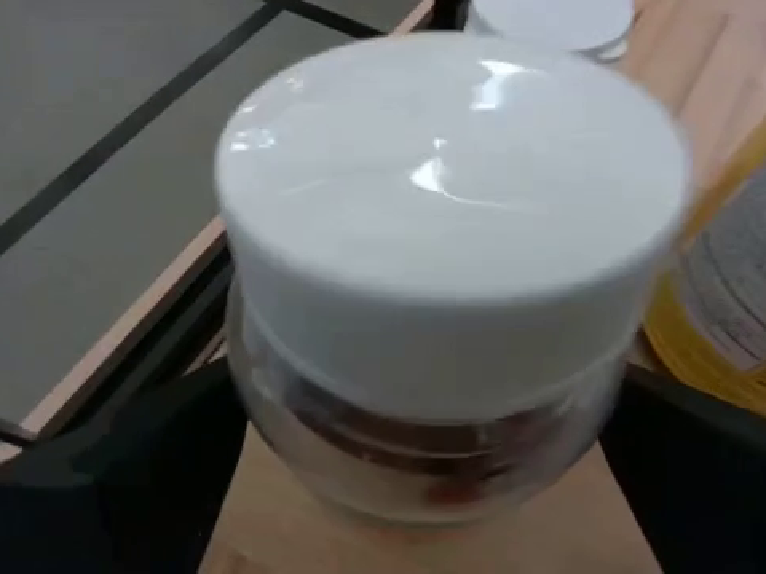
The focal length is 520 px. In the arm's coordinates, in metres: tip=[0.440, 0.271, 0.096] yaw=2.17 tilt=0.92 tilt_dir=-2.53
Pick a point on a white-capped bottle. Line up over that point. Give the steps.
White-capped bottle: pixel (444, 271)
Spot straight below the gripper: (431, 381)
Gap right in the picture ~ -0.002 m
Gap up in the picture ~ -0.012 m, after correcting for the viewing angle (in raw pixels, the point is above the landing spot)
Picture right, in the arm's axes = (cos(yaw), sin(yaw)) = (cos(2.17), sin(2.17)) = (-0.564, 0.826)
Picture up, in the arm's axes = (-sin(yaw), cos(yaw)) = (-0.826, -0.564)
Move = gap right * picture right + gap up * picture up = -0.002 * (-0.564, 0.826) + (-0.012) * (-0.826, -0.564) = (0.011, 0.005) m
New position = tip + move = (0.440, 0.271) + (0.011, 0.005) = (0.451, 0.276) m
Distance to move = sqrt(0.011**2 + 0.005**2) = 0.012 m
Already lined up (within 0.02 m)? 0.012 < 0.02, so yes
